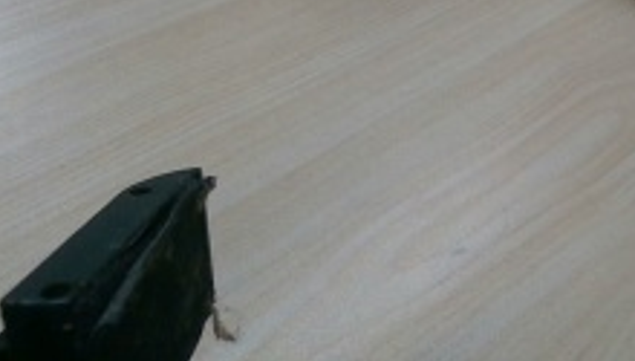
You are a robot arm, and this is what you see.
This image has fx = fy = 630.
estimated depth of point [570, 319]: 15.4 cm
estimated depth of point [408, 275]: 16.1 cm
estimated depth of point [619, 287]: 15.9 cm
estimated depth of point [223, 359]: 14.6 cm
estimated depth of point [425, 114]: 19.8 cm
estimated depth of point [212, 157]: 18.4 cm
distance from point [512, 267] to point [425, 114]: 6.0 cm
point [512, 267] camera range: 16.3 cm
